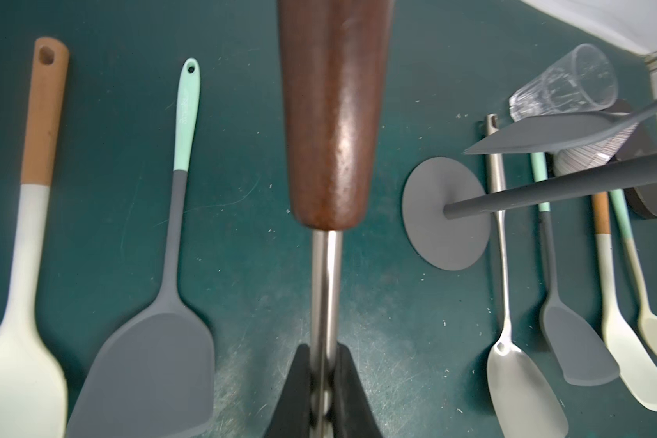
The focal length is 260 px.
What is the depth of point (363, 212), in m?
0.071
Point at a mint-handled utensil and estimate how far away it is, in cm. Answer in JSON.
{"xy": [586, 360], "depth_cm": 32.7}
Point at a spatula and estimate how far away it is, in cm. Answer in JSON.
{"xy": [144, 404], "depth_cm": 21.3}
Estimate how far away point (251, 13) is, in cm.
30.2
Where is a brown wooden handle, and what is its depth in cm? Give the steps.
Pixel: (50, 52)
Edges: (36, 184), (53, 38)
Apparent size = sqrt((53 - 36)^2 + (184 - 38)^2) = 147 px
True size ≈ 12.2 cm
Depth = focal length * true size / apparent size = 260 * 12.2 / 147 = 21.6 cm
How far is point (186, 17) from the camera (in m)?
0.280
